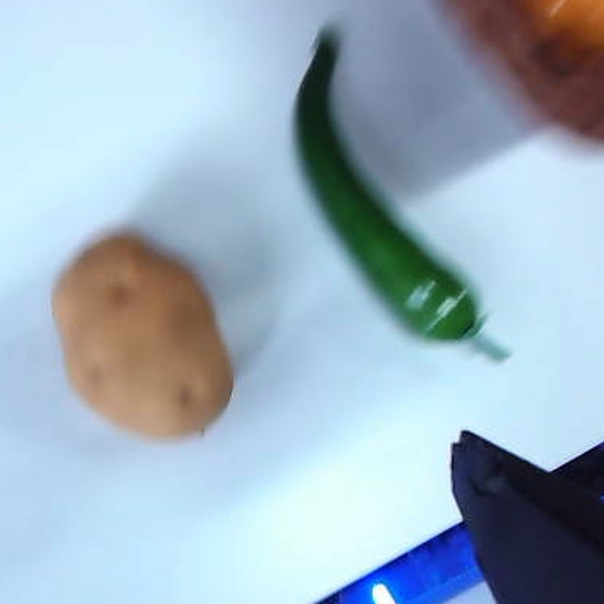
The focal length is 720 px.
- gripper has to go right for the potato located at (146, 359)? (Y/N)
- N
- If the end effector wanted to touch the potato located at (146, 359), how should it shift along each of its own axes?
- left: 2.6 cm, then down: 3.6 cm, then forward: 12.5 cm
